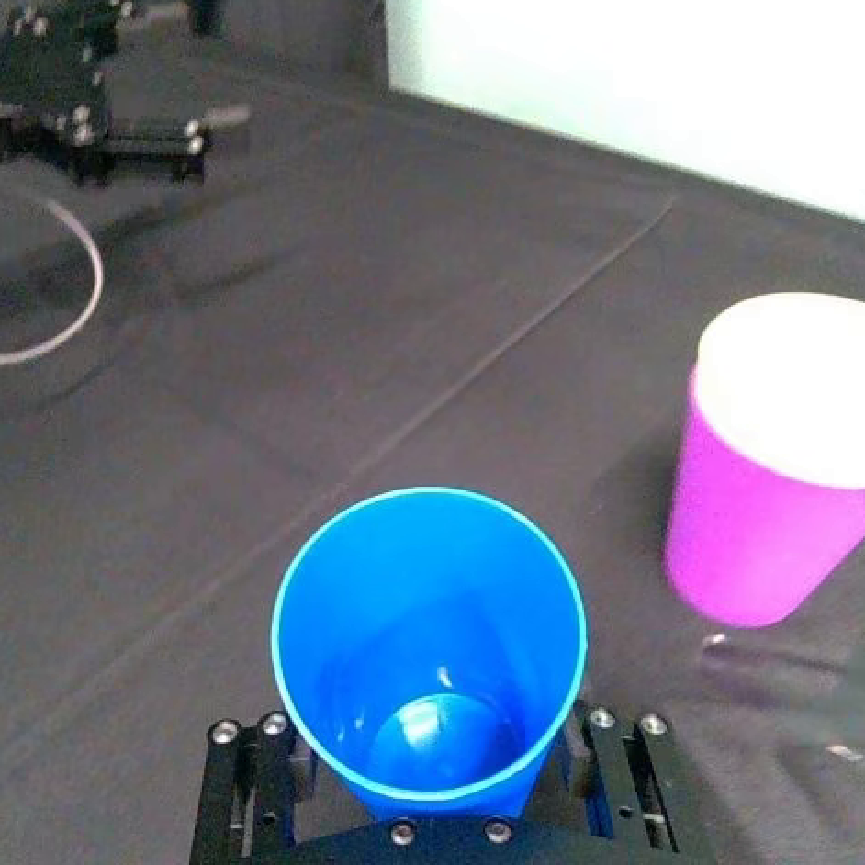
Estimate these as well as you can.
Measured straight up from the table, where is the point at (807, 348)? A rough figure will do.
Roughly 4 inches.
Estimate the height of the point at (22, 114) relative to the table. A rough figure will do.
Roughly 5 inches.
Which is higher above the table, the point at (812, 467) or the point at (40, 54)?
The point at (40, 54).
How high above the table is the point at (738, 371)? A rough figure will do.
Roughly 4 inches.
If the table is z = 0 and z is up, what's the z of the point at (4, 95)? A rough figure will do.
Roughly 5 inches.
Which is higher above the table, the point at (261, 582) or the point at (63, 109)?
The point at (63, 109).
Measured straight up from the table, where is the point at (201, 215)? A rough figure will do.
Roughly 0 inches.
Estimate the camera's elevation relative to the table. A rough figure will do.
Roughly 9 inches.
